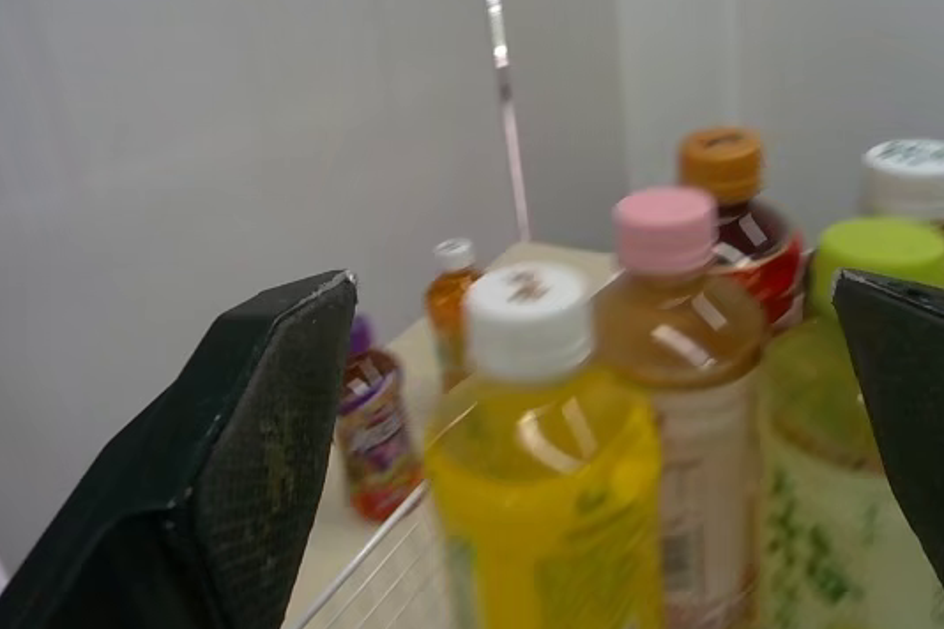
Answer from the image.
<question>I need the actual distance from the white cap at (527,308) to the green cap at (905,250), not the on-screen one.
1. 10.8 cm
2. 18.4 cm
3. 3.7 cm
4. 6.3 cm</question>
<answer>1</answer>
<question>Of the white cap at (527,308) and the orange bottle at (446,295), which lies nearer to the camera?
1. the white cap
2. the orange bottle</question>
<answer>1</answer>
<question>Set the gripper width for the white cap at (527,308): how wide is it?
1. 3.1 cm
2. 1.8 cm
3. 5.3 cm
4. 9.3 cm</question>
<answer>1</answer>
